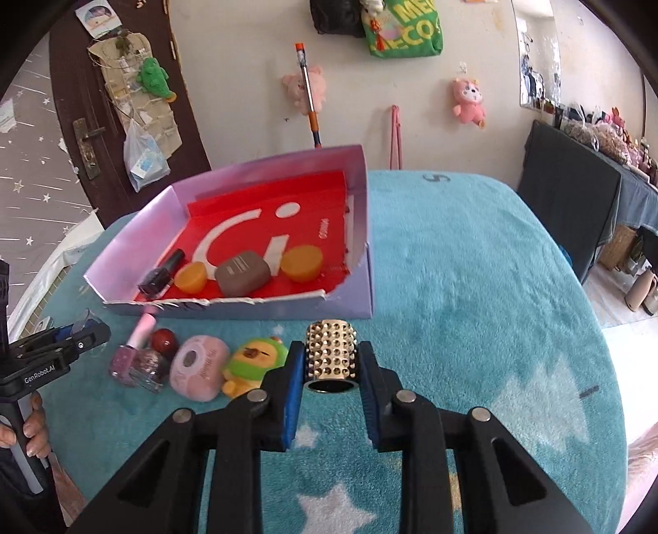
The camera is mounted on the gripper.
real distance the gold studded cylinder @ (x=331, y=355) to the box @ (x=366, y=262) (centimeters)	6.0
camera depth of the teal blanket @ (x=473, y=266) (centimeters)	20.1
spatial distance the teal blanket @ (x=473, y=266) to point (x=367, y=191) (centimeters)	11.7
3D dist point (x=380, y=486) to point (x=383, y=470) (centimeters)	1.0
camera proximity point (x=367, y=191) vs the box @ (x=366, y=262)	box @ (x=366, y=262)
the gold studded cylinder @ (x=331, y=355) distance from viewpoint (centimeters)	10.7
